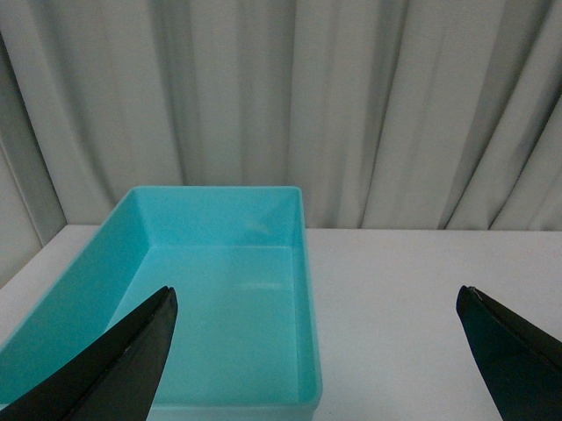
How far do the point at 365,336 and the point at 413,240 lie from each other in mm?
229

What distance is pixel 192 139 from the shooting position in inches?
20.49

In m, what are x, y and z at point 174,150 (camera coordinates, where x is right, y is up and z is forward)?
(-0.156, 0.096, 0.514)

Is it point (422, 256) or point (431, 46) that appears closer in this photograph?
point (431, 46)

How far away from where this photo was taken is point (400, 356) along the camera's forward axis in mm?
386

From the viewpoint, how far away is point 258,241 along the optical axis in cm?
54.7

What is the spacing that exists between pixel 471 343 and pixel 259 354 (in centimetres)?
31.9

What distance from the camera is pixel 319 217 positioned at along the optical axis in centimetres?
58.9

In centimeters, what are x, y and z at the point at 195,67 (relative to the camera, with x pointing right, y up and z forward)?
(-11.1, 19.4, 45.6)

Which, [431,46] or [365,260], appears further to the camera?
[365,260]

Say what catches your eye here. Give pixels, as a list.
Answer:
- teal bin (106,281)

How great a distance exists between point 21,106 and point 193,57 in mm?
266

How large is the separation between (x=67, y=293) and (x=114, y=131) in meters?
0.266

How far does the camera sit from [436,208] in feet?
1.853

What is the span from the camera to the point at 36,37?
1.412 feet

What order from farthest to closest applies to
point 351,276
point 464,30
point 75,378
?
point 351,276, point 464,30, point 75,378

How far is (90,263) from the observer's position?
0.387 meters

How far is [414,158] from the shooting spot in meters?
0.511
